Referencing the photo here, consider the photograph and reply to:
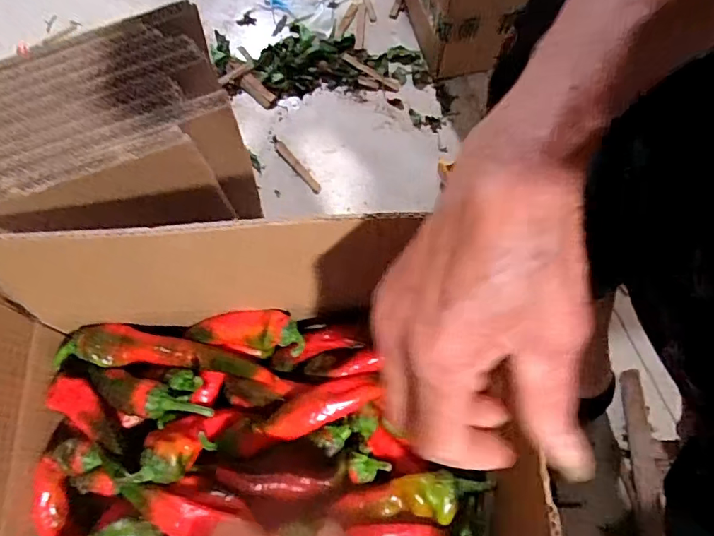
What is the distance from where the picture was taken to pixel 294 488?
306 millimetres

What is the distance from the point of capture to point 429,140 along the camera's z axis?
2.371 feet

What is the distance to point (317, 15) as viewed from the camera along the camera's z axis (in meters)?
0.758

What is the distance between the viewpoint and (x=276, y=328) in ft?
1.054

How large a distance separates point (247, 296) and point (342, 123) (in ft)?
1.504

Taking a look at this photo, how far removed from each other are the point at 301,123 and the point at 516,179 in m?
0.577

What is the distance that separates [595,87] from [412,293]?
0.103 metres

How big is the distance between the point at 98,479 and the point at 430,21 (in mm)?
643

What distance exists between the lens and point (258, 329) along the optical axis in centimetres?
33.0

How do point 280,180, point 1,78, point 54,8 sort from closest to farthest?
point 1,78 → point 280,180 → point 54,8

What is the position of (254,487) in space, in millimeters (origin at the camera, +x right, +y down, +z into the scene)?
(-62, 133, 306)

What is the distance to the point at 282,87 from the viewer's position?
2.396 feet

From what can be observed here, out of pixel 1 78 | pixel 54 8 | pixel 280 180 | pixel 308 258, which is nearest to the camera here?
pixel 308 258

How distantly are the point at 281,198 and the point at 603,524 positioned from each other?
54.6 centimetres

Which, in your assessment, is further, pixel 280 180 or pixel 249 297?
pixel 280 180

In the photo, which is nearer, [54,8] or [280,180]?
[280,180]

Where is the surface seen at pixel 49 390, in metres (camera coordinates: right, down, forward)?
(-0.208, 0.083, 0.338)

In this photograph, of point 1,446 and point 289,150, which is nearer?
point 1,446

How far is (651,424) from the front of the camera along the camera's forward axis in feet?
1.997

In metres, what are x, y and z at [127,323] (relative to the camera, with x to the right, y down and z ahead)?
(-0.160, 0.039, 0.351)

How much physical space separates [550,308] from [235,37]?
0.716 meters

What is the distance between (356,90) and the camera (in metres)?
0.733

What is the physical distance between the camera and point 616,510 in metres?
0.577
